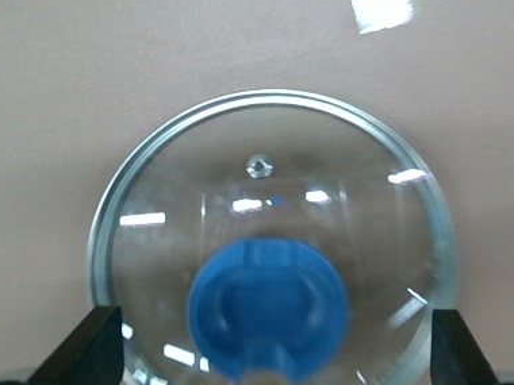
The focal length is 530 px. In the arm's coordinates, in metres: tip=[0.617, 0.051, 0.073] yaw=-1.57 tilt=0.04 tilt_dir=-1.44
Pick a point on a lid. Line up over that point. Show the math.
Lid: at (273, 243)
Going straight down, the gripper lands at: (282, 275)
Gap right in the picture ≈ -0.003 m
Gap up in the picture ≈ 0.009 m
Picture right, in the arm's axes = (cos(yaw), sin(yaw)) = (cos(-1.57), sin(-1.57)) = (0.001, -1.000)
Picture up, in the arm's axes = (-sin(yaw), cos(yaw)) = (1.000, 0.001)
Move = gap right × picture right + gap up × picture up = -0.003 × (0.001, -1.000) + 0.009 × (1.000, 0.001) = (0.009, 0.003) m
Goal = tip + move = (0.617, 0.051) + (0.009, 0.003) = (0.626, 0.054) m
Length of the move = √(0.009² + 0.003²) = 0.009 m
Lined up before the move (within 0.02 m)? 0.009 < 0.02, so yes
